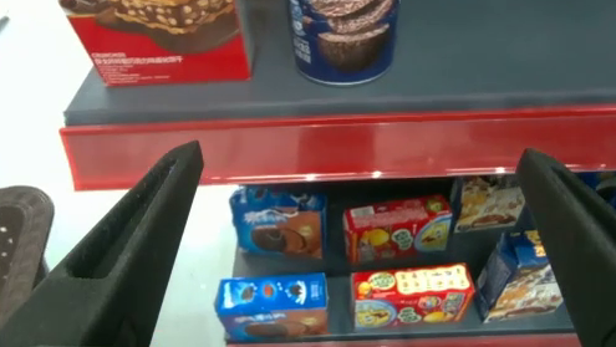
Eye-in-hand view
more remote of the surface at (116, 317) and the surface at (261, 16)	surface at (261, 16)
more remote of the surface at (337, 218) and the surface at (614, 136)	surface at (337, 218)
3D distance between the surface at (372, 142) and the surface at (536, 70) (mm)	110
